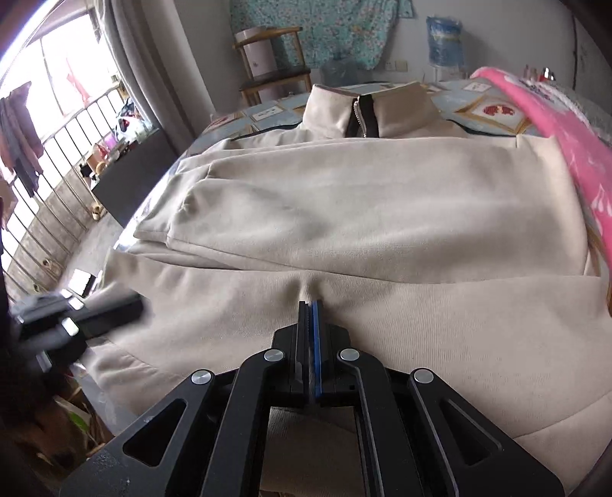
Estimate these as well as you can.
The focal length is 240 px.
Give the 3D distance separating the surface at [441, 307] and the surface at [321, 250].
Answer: My estimate is 7.8 cm.
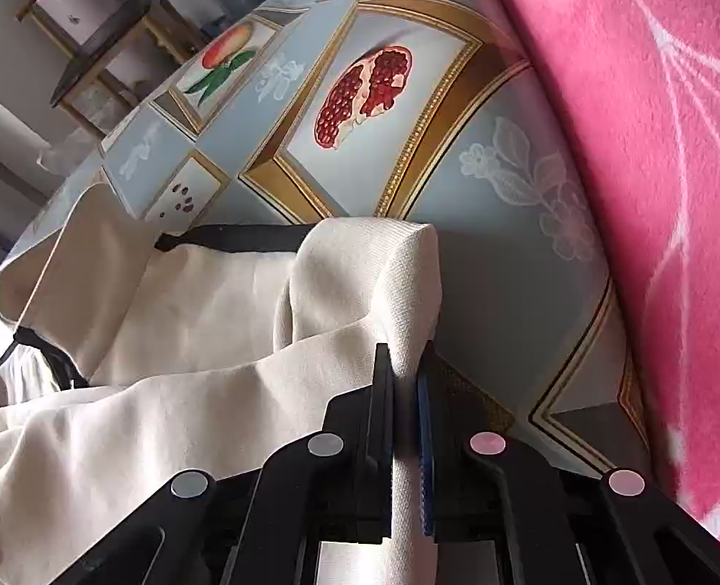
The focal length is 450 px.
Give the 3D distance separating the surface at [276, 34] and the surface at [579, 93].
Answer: My estimate is 25.4 cm.
